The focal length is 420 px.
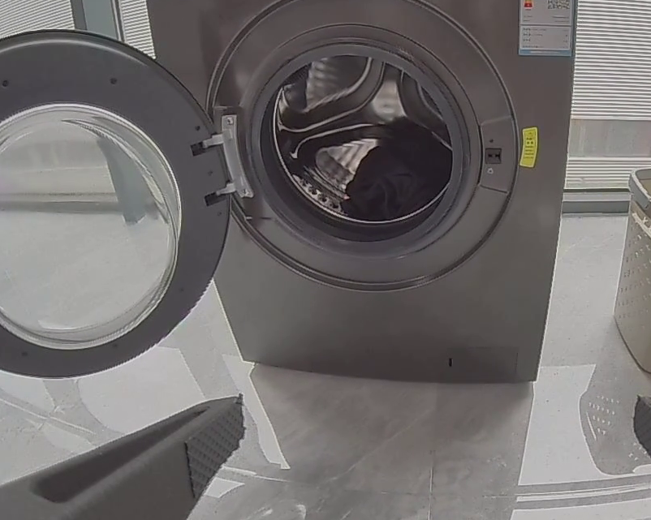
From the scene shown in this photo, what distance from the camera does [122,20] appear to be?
4.416 ft

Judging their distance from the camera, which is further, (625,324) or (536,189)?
(625,324)

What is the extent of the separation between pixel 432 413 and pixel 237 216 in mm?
479

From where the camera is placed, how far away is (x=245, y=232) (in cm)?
70.1

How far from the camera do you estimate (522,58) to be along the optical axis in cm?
42.2

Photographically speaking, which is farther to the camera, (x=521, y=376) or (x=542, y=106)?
(x=521, y=376)

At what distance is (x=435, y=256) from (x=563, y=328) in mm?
435

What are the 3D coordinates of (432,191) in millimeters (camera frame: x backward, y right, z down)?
(-647, 167, -109)

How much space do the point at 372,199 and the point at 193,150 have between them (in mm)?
286

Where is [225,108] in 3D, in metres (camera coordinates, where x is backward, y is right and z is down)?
(-0.590, -0.151, -0.213)

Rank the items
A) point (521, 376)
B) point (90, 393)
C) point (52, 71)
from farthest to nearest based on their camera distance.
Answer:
point (90, 393), point (521, 376), point (52, 71)

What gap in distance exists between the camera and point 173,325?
641 millimetres

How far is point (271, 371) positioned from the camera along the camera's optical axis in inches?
35.11

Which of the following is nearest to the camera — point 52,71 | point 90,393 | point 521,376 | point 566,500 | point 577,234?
point 52,71

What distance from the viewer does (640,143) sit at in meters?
1.070

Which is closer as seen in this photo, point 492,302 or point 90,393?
point 492,302

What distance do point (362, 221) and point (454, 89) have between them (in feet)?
0.903

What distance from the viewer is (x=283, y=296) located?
75.7 cm

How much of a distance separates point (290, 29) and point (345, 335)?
513 millimetres

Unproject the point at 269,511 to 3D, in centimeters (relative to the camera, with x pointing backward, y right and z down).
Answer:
(-63.7, -10.1, 39.6)

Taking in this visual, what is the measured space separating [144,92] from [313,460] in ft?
2.012

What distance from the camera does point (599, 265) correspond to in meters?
0.966

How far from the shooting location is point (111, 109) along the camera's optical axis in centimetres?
48.4
